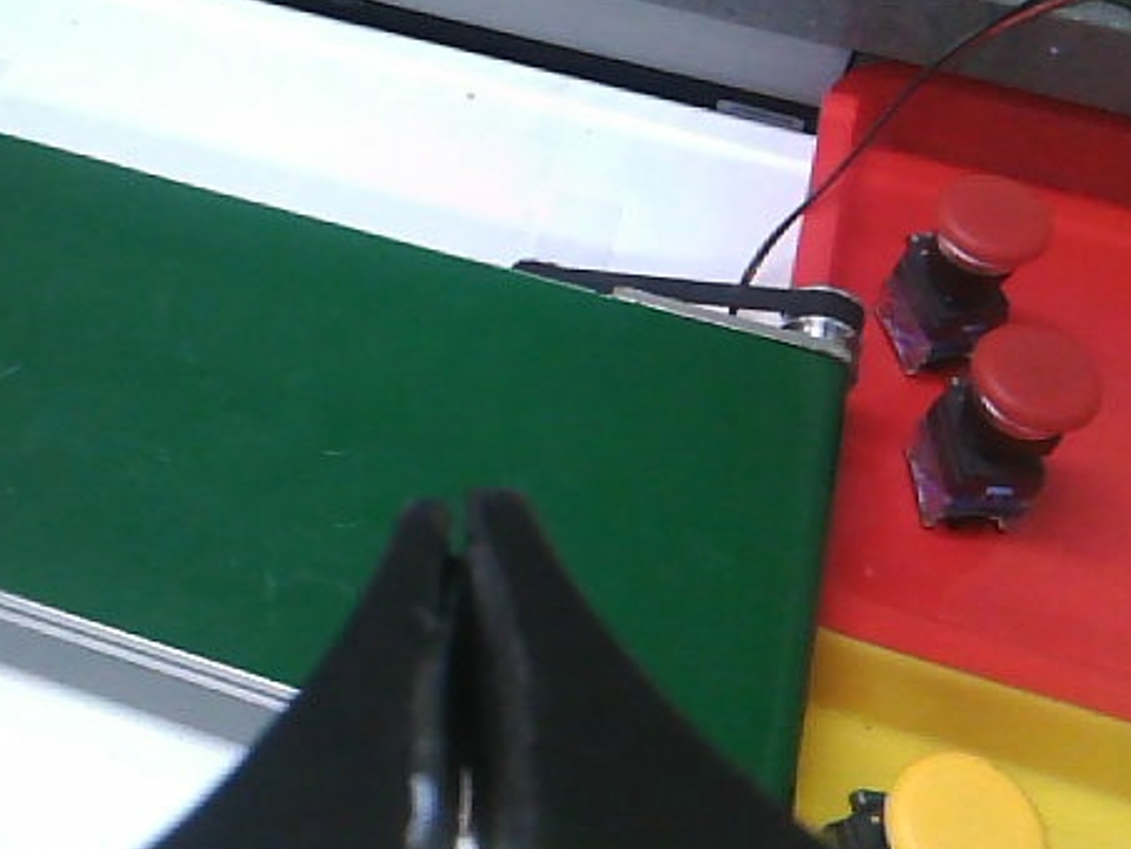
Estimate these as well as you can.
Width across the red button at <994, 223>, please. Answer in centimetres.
Probably around 3.4 cm.

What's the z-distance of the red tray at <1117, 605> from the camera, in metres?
0.404 m from the camera.

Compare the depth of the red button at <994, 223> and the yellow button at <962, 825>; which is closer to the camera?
The yellow button is the nearer one.

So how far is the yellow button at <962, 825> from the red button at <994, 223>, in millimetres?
Around 194 mm.

